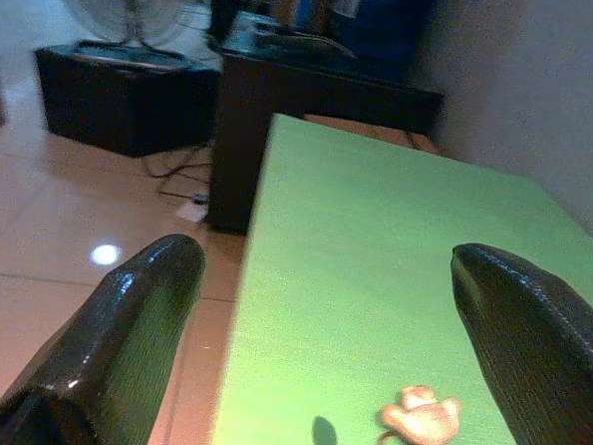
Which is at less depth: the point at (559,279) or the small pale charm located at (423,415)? The point at (559,279)
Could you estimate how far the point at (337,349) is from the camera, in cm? 29.2 centimeters
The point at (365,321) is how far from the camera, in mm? 320 millimeters
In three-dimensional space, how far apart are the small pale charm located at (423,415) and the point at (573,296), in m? 0.205 meters
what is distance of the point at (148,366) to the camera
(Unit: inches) 2.8 inches
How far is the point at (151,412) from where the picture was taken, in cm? 7.6 centimeters
